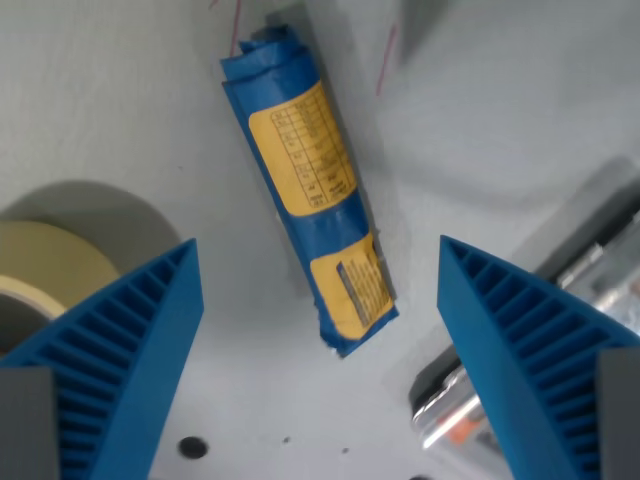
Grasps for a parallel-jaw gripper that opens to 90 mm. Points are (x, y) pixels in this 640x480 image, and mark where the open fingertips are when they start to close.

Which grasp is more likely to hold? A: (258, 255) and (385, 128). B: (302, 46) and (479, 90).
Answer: A

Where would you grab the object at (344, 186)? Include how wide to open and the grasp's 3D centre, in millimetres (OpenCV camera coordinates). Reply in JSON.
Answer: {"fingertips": [[258, 215], [381, 176]], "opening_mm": 60, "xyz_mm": [-2, -23, 279]}

